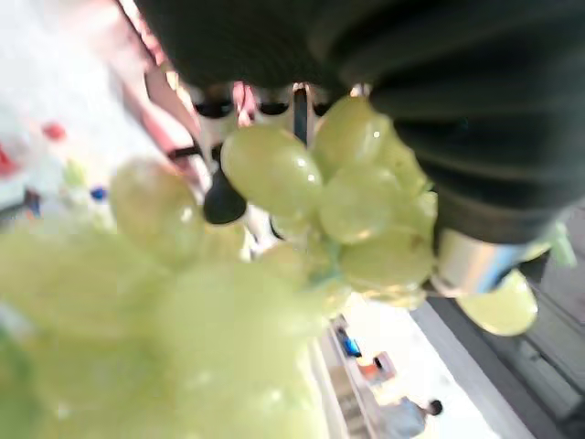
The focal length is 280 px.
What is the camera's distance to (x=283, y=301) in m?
0.091

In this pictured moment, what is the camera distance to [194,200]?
0.308ft

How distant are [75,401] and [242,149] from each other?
0.280 ft

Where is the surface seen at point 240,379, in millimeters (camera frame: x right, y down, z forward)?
(-15, 38, 77)

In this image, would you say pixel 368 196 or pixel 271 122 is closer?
pixel 368 196

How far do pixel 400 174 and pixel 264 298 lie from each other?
59 millimetres

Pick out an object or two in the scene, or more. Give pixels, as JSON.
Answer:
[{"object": "grapes", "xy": [302, 183]}]

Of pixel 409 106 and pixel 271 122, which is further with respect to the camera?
pixel 271 122

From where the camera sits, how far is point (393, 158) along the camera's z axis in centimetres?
9.2

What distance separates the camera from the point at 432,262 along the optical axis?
0.086 meters

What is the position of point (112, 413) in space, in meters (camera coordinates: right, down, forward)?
(-0.052, 0.050, 0.082)

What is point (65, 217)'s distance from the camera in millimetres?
84

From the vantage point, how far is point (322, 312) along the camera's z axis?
0.095 m

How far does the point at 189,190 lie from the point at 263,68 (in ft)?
0.149

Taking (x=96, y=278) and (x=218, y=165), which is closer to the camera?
(x=96, y=278)

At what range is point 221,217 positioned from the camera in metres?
0.094

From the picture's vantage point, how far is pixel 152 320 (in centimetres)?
8.2

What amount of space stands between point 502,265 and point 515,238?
12 millimetres
